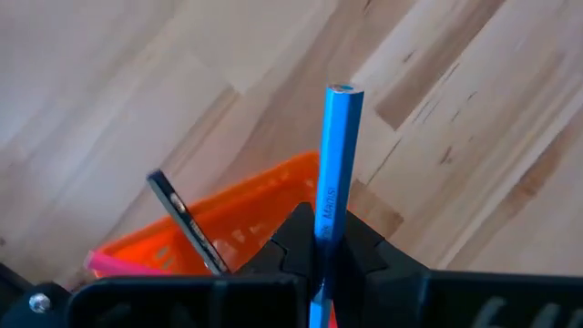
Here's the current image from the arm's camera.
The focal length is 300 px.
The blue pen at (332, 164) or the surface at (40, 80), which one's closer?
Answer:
the blue pen at (332, 164)
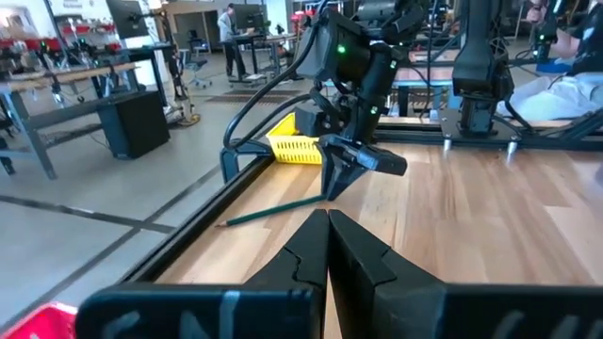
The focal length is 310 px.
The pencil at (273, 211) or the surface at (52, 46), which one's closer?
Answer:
the pencil at (273, 211)
